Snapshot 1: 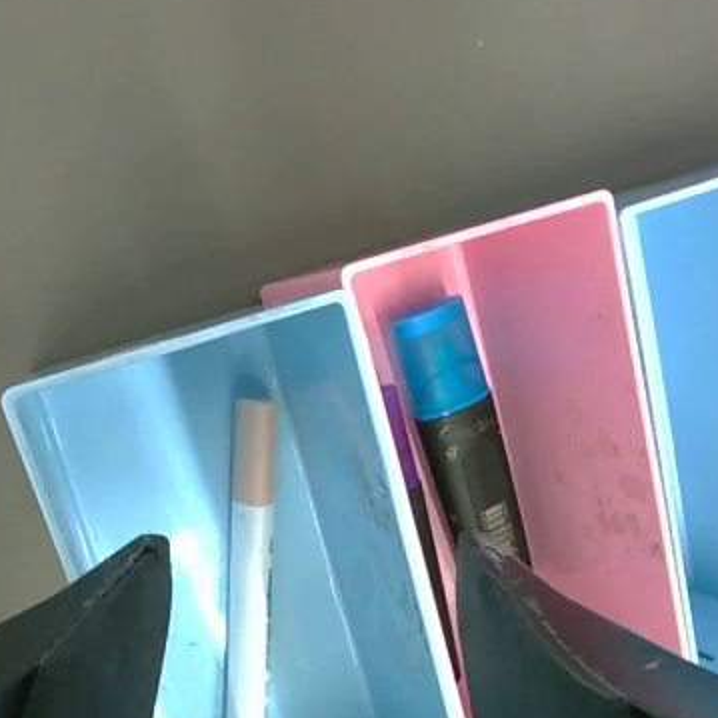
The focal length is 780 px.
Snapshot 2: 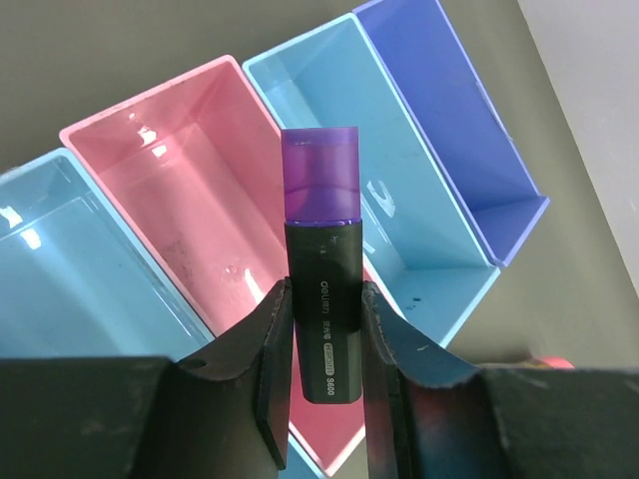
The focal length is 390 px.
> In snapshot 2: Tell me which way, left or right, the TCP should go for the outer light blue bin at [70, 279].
left
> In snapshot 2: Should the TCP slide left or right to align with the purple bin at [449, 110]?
right
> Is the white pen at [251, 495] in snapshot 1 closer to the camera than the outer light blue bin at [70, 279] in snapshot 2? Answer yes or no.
no
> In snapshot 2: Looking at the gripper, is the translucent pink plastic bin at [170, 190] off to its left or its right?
left
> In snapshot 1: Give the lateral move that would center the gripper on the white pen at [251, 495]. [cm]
left by 1.7cm
